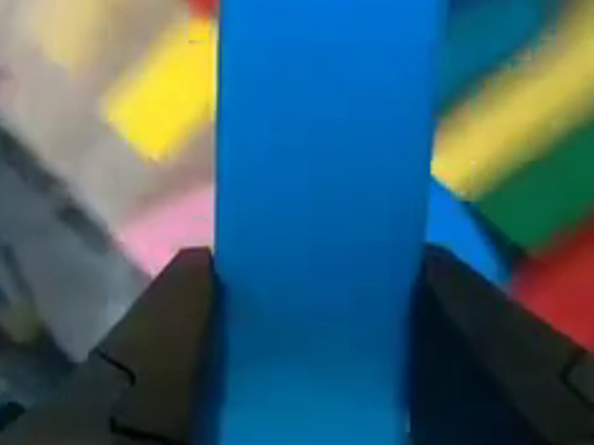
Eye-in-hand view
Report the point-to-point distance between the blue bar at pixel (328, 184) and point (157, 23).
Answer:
17.5cm
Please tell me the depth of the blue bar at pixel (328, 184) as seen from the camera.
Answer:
9.3cm
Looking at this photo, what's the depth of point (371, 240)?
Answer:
9.4cm
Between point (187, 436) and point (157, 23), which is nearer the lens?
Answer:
point (187, 436)
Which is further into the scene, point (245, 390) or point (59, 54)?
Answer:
point (59, 54)
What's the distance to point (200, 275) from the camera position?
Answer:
9.4cm
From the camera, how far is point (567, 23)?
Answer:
18.1cm
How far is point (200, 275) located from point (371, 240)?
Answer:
2.0cm
